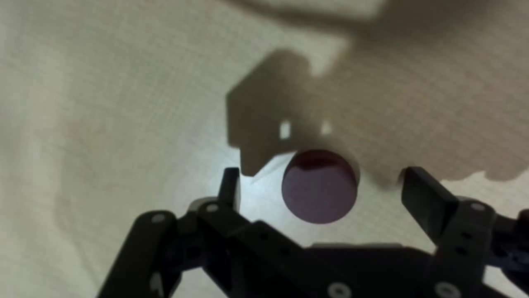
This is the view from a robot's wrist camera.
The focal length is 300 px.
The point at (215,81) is 0.0 cm above the tabletop.
